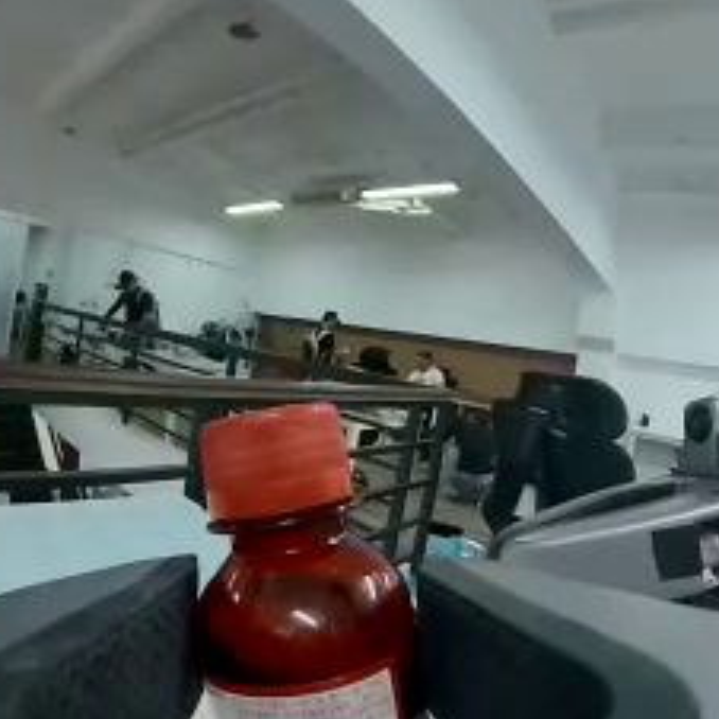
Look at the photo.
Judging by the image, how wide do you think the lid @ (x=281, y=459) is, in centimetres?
1.9 centimetres
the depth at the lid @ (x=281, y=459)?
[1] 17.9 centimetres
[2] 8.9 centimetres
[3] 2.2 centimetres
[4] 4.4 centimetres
2
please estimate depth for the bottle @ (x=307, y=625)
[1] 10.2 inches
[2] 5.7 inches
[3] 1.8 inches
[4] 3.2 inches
4
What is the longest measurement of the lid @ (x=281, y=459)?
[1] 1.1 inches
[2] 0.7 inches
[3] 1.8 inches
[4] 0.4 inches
1
